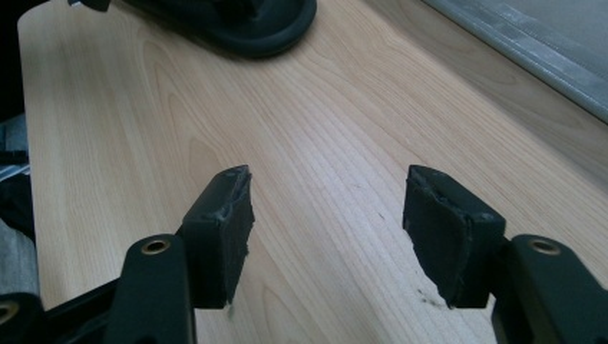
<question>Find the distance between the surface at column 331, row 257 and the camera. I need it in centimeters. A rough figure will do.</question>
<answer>18 cm.</answer>
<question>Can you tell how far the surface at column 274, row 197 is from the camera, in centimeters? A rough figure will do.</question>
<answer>It's 21 cm away.</answer>
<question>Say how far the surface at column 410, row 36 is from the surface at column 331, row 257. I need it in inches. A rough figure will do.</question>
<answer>Roughly 8 in.</answer>
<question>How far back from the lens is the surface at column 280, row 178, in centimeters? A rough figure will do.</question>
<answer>Around 21 cm.</answer>
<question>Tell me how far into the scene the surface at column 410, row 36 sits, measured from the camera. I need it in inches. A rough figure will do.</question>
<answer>That's 10 in.</answer>
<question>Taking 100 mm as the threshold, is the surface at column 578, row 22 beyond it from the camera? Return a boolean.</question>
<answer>true</answer>
